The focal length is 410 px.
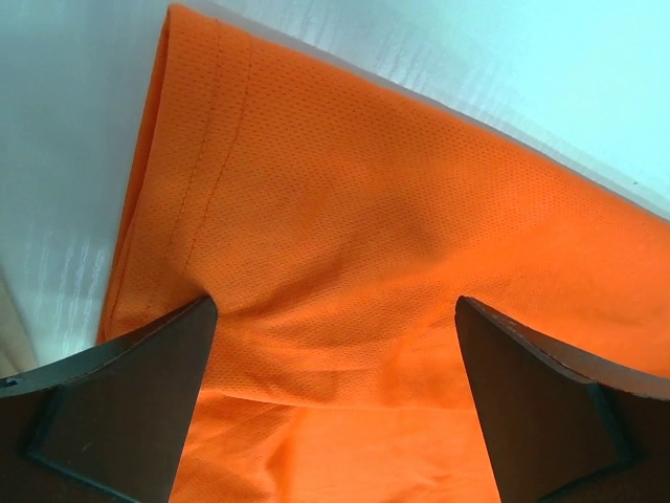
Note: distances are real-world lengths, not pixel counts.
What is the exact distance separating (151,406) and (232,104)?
80 mm

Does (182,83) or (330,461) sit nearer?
(182,83)

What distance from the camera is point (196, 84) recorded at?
104mm

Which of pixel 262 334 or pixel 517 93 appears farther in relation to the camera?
pixel 262 334

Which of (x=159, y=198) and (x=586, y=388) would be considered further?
(x=159, y=198)

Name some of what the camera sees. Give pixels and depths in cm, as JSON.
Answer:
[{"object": "orange cloth", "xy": [345, 253], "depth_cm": 14.5}]

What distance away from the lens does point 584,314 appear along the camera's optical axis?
20.5cm

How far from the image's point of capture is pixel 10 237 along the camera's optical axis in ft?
0.379

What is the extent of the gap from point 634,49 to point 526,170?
0.158 feet

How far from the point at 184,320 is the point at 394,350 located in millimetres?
93

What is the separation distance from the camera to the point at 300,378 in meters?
0.169

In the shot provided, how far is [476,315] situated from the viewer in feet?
0.421

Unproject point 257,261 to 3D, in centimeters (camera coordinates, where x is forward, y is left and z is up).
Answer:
(13.6, 2.7, -0.1)

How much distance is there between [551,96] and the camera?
0.133m

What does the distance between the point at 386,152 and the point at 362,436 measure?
0.153 metres

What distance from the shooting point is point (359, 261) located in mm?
148

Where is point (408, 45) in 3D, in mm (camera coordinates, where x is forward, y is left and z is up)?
(113, -20, 59)

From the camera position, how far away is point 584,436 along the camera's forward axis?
0.072 meters
